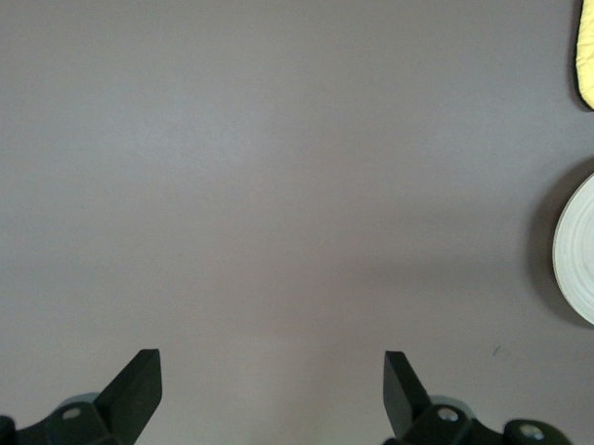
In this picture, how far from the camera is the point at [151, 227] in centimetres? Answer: 64 cm
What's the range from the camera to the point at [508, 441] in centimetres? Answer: 10 cm
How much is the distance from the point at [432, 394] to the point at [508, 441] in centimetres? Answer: 65 cm
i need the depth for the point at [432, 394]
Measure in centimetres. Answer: 66 cm
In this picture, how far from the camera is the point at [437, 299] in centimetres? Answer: 64 cm
